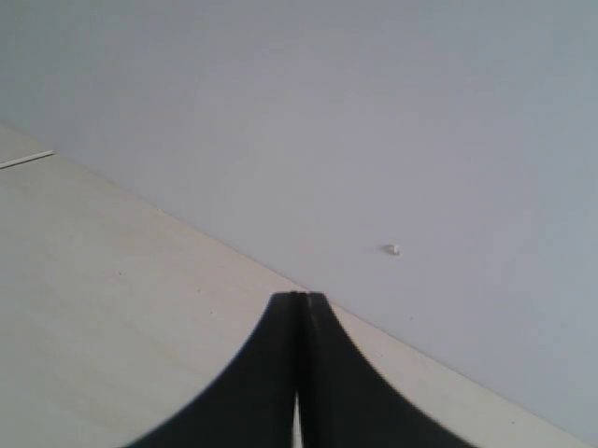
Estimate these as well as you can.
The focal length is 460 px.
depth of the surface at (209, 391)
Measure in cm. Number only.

7.3

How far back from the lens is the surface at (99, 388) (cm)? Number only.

37.1

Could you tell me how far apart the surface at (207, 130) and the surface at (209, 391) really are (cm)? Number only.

58.7

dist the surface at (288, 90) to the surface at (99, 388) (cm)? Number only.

39.8

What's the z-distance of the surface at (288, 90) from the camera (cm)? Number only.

59.5

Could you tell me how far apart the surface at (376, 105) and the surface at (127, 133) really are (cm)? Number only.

35.0

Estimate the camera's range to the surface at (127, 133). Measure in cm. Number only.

65.7

